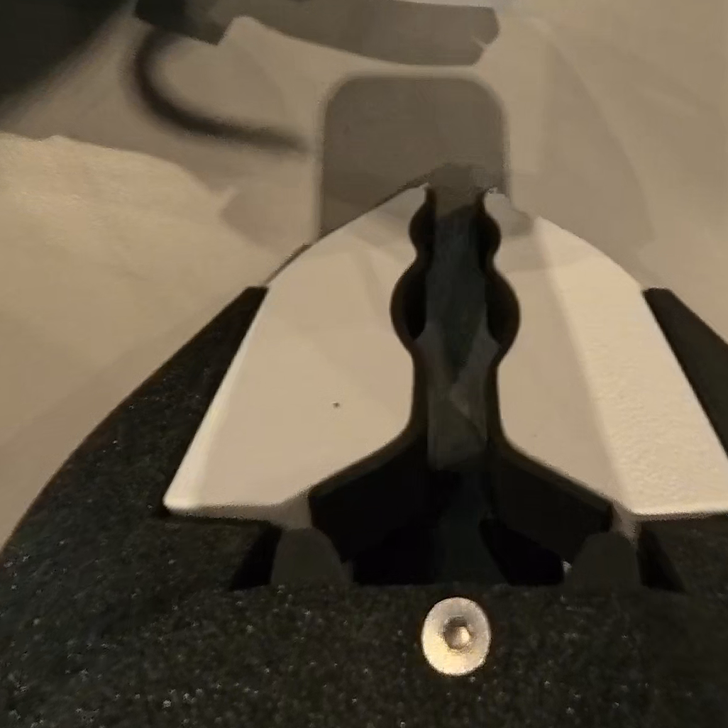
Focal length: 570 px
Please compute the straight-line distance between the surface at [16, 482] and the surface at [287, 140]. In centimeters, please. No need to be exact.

Approx. 10 cm.

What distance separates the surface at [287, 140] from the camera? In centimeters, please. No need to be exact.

Approx. 14 cm.

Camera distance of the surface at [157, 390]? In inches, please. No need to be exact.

Approx. 3 in.

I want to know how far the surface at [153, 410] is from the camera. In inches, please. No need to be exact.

Approx. 3 in.

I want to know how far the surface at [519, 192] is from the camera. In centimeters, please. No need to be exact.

Approx. 14 cm.

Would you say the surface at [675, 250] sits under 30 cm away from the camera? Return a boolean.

True

